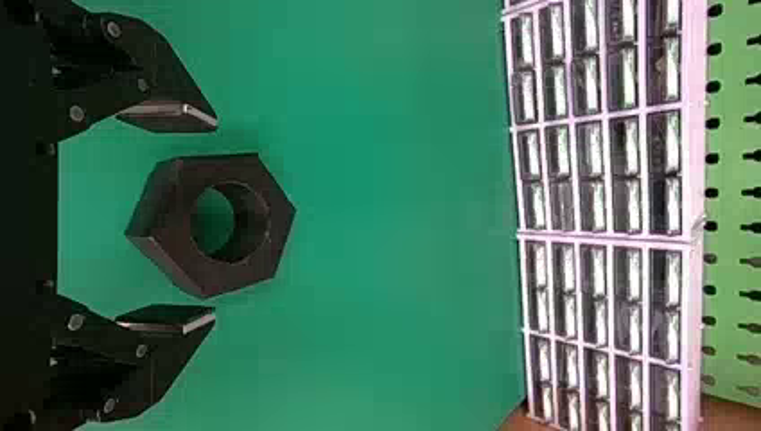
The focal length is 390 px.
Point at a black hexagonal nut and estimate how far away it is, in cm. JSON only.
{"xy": [212, 273], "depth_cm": 23.7}
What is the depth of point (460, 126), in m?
0.504
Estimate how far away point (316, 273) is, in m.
0.345
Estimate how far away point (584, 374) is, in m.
0.578
